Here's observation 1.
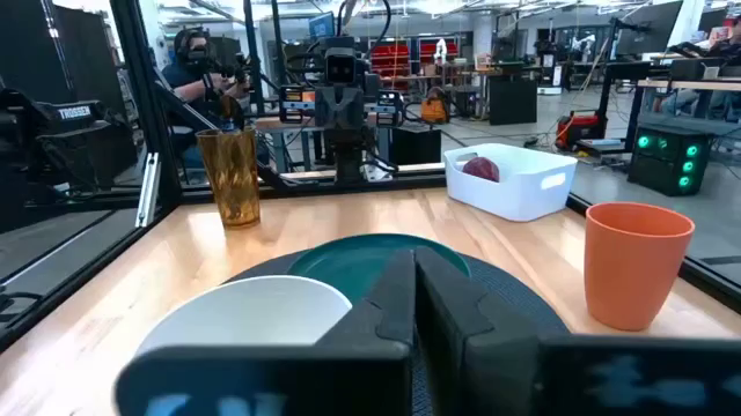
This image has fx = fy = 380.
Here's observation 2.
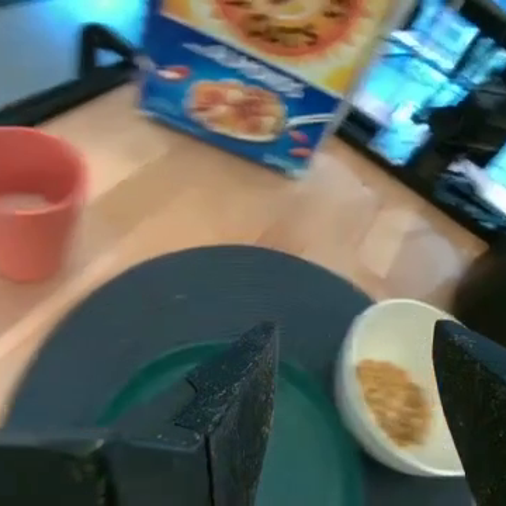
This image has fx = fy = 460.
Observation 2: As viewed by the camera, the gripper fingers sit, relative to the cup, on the right.
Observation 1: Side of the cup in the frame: right.
